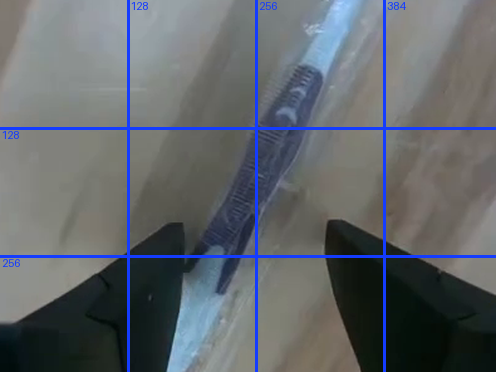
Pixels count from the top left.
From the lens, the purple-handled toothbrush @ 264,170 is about 11 centimetres away.
